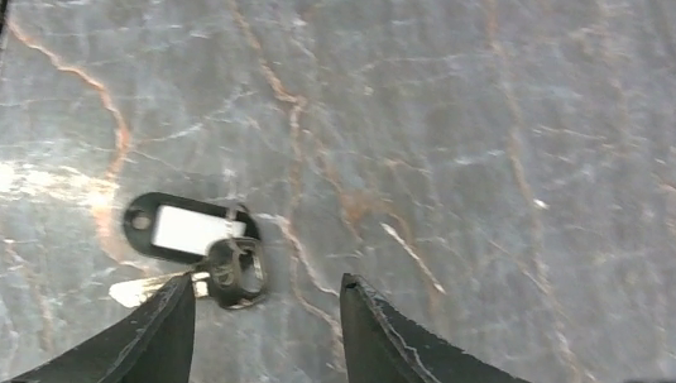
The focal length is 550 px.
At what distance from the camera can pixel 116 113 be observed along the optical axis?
0.632 feet

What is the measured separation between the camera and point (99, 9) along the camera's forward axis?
0.660ft

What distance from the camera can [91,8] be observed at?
201 millimetres

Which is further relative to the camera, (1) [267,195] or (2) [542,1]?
(2) [542,1]

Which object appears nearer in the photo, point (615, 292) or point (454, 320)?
point (454, 320)

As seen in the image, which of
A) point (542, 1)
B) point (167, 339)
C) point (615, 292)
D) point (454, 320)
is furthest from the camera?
point (542, 1)

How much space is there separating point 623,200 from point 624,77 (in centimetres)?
5.6

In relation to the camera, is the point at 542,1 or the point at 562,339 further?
the point at 542,1

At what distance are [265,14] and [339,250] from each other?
0.10 m

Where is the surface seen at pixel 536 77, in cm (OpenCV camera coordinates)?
(8.2, -4.7, 24.4)

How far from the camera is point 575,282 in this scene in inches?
8.76

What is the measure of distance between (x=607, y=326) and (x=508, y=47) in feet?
0.39

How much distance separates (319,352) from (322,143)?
0.254 ft

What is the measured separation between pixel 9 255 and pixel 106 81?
0.07 m

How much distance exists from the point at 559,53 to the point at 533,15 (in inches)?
0.78

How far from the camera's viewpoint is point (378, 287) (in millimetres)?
201

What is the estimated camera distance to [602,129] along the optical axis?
0.805 feet

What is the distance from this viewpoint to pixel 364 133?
21.6 centimetres

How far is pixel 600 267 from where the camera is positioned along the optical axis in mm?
227

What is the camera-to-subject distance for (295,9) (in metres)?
0.22

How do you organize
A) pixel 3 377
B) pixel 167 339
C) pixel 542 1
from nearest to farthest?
pixel 167 339, pixel 3 377, pixel 542 1

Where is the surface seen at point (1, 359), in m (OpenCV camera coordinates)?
(-0.108, 0.054, 0.161)

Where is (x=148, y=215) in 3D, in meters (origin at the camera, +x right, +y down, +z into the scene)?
(-0.066, 0.008, 0.185)
